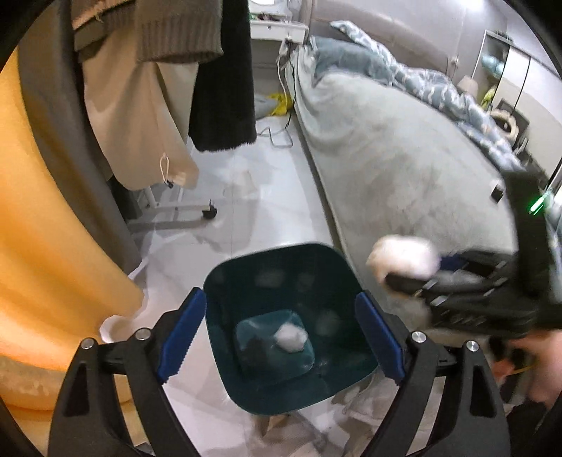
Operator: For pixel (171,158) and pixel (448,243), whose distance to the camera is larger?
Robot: pixel (171,158)
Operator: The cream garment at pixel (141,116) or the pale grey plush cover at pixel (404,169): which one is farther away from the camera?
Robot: the pale grey plush cover
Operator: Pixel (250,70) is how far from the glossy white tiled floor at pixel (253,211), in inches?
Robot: about 18.6 inches
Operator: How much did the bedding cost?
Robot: The photo can't show what the bedding cost, so I can't tell.
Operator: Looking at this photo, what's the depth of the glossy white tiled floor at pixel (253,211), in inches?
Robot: about 29.4 inches
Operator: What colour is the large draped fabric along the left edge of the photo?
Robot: The large draped fabric on the left is yellow-orange.
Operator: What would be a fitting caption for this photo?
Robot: A robot's-eye view of a bedroom, with a gripper above an open container on the floor and clothes hanging nearby.
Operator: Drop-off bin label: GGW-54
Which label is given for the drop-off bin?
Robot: GGW-54
